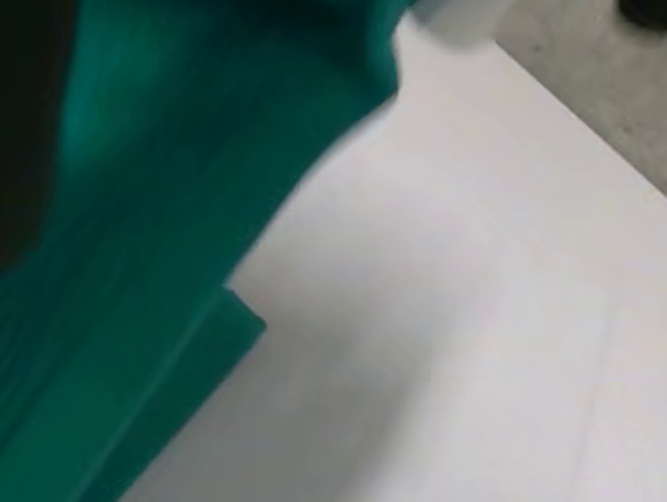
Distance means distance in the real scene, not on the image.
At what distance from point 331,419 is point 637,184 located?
0.41 m

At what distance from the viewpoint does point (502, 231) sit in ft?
1.37

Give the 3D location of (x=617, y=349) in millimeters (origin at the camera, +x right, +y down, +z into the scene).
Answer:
(147, 52, 408)

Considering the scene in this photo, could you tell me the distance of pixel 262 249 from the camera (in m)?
0.31

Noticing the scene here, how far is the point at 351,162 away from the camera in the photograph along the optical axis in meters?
0.38

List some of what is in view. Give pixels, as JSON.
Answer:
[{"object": "towel", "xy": [84, 343]}]

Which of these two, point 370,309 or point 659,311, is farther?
point 659,311

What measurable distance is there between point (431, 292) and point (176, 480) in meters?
0.15

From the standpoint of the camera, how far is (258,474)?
9.54 inches

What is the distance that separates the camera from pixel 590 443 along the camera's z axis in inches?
13.53

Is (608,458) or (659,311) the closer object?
(608,458)

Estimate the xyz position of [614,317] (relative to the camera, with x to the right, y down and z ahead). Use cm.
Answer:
(15.4, 3.7, 43.0)

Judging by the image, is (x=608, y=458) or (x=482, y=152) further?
(x=482, y=152)

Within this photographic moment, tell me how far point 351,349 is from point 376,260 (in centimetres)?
5.5

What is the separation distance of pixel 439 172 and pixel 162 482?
0.803 ft

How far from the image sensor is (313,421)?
0.27 m

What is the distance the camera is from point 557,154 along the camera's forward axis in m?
0.54

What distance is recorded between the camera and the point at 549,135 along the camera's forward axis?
55.1 centimetres
